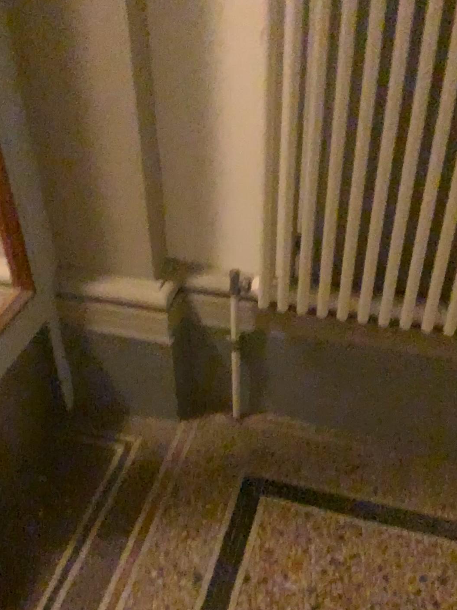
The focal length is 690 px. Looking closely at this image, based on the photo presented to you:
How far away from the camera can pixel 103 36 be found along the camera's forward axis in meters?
1.38

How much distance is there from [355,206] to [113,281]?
614 millimetres

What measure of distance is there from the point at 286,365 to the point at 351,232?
1.45 ft

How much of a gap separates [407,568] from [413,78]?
102 centimetres

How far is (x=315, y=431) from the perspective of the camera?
1859 mm

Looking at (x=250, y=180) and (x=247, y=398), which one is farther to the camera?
(x=247, y=398)

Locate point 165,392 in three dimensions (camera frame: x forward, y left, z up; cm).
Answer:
(187, 17, -24)

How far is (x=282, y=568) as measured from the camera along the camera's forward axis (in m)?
1.52

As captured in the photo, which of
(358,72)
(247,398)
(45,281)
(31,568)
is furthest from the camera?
(247,398)

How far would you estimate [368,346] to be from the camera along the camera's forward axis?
5.65 ft

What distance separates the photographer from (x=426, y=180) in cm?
140

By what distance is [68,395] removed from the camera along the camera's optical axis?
6.34ft

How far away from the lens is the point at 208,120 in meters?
1.55

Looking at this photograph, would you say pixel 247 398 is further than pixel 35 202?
Yes

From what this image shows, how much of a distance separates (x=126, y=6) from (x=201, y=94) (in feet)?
0.82

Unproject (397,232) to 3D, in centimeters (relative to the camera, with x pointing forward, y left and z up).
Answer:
(152, -37, 16)

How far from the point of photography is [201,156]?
1606 mm

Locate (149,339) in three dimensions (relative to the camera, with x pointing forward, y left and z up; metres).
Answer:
(1.77, 0.20, -0.09)

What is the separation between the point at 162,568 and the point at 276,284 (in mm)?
691

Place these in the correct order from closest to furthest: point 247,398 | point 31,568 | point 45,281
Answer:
point 31,568, point 45,281, point 247,398

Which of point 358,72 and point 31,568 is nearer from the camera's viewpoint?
point 358,72

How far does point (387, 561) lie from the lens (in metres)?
1.53

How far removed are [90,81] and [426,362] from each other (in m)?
1.01
